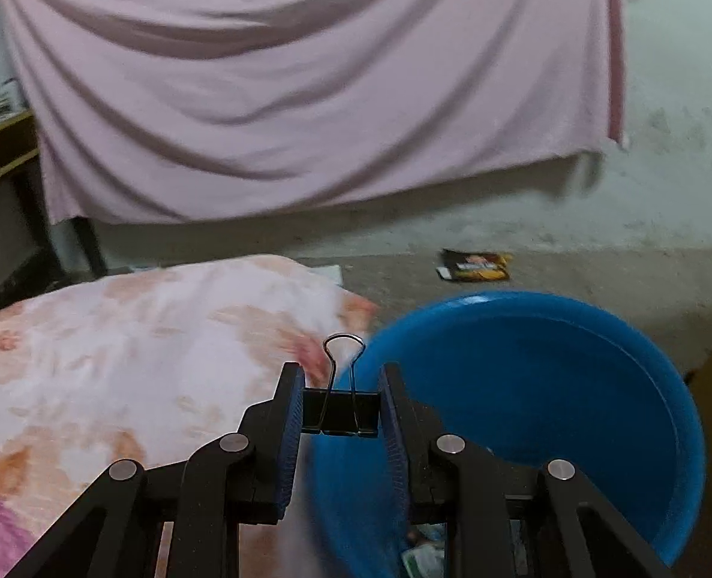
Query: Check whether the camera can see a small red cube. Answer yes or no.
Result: No
Query: Any dark snack wrapper in view? Answer yes or no.
Result: Yes
